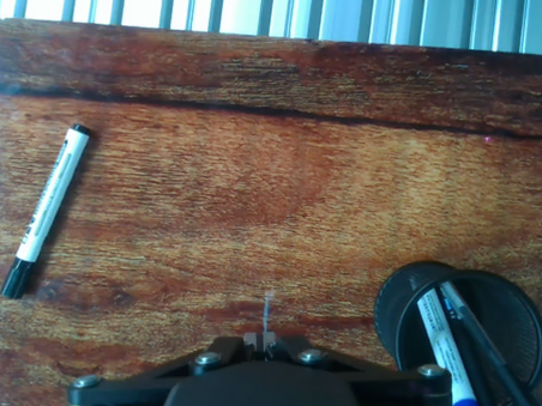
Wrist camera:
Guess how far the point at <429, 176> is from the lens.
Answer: The camera's distance to the point at <429, 176> comes out to 42.5 centimeters.
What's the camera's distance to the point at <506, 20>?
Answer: Measured from the camera, the point at <506, 20> is 42.7 centimeters away.
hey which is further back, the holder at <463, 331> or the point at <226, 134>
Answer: Depth comparison of the holder at <463, 331> and the point at <226, 134>: the farther is the point at <226, 134>.
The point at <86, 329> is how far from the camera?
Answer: The estimated depth of the point at <86, 329> from the camera is 43.3 centimeters.
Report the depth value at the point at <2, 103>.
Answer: The distance from the camera to the point at <2, 103> is 43.8 centimeters.
